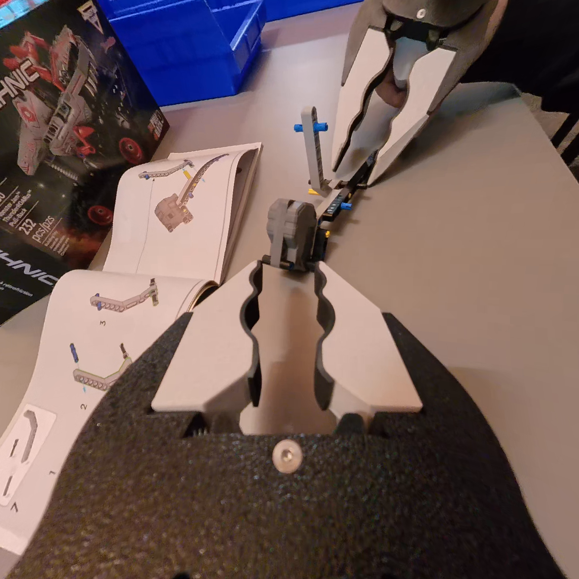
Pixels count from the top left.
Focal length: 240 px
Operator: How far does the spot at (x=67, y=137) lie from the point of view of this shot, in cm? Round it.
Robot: About 23 centimeters
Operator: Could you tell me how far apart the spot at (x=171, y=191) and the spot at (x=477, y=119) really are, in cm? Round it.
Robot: About 31 centimeters
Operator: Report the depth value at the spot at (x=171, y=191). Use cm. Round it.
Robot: About 23 centimeters
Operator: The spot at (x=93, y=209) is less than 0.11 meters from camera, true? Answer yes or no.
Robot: No
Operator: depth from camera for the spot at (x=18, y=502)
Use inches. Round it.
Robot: About 6 inches
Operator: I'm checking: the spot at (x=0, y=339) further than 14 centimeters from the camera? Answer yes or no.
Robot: Yes
